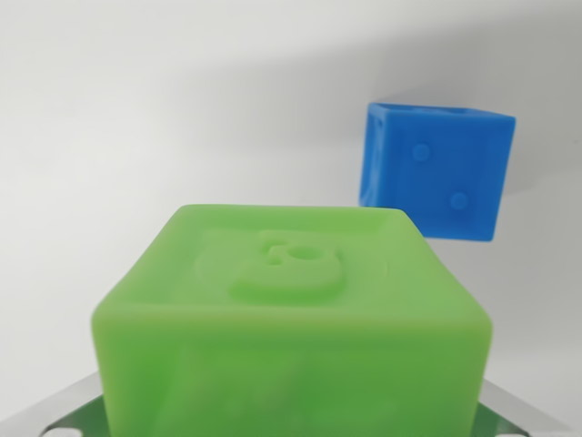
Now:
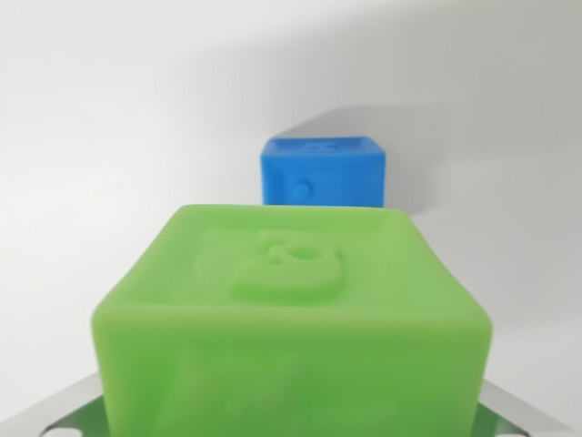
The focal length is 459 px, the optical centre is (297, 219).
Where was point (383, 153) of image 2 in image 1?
[513, 120]
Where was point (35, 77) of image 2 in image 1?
[135, 17]
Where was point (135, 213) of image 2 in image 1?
[219, 169]
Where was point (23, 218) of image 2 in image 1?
[103, 164]
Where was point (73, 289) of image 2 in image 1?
[144, 244]
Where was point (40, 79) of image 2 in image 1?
[141, 20]
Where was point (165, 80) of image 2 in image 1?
[270, 33]
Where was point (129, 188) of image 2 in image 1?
[217, 143]
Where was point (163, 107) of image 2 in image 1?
[263, 61]
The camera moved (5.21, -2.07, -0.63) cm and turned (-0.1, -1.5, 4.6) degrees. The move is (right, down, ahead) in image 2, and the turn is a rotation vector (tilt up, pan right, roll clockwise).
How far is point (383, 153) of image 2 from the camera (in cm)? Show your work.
Match in image 1: (513, 120)
Lens distortion: small
With the camera's turn undone = (513, 120) rotated by (0.1, 1.5, -4.6) degrees = (519, 100)
Parallax in x = 519 − 383 = 136 px
Pixels from centre = 519 − 297 = 222 px
Depth = (focal length × move right − pixels from centre × move ahead) ÷ parallax = (459 × 5.21 − 222 × (-0.63)) ÷ 136 = (2391.39 − (-139.86)) ÷ 136 = 2531.25 ÷ 136 = 18.6 cm
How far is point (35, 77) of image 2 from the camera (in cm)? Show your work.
Match in image 1: (135, 17)
Lens distortion: small
With the camera's turn undone = (135, 17) rotated by (0.1, 1.5, -4.6) degrees = (133, 31)
Parallax in x = 133 − 35 = 98 px
Pixels from centre = 133 − 297 = -164 px
Depth = (focal length × move right − pixels from centre × move ahead) ÷ parallax = (459 × 5.21 − (-164) × (-0.63)) ÷ 98 = (2391.39 − 103.32) ÷ 98 = 2288.07 ÷ 98 = 23.3 cm
